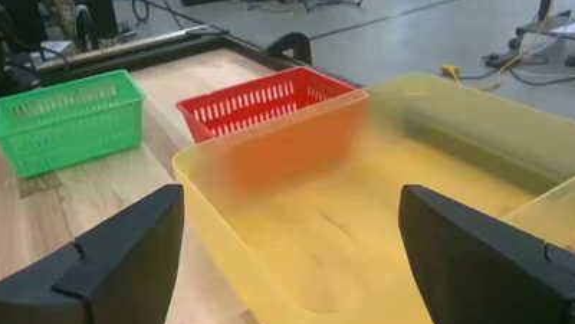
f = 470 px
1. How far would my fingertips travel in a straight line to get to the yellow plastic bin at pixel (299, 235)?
roughly 25.1 cm
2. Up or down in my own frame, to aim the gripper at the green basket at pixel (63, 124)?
down
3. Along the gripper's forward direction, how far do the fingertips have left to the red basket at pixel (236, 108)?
roughly 36.1 cm
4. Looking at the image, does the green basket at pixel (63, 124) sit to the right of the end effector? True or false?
false
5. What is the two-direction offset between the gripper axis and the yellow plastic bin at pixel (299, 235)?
right 2.7 cm; down 14.7 cm
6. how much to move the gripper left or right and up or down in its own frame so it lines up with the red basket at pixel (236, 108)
left 2.4 cm; down 10.2 cm
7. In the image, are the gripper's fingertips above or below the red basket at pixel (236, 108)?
below
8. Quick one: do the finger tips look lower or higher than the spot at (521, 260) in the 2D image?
higher
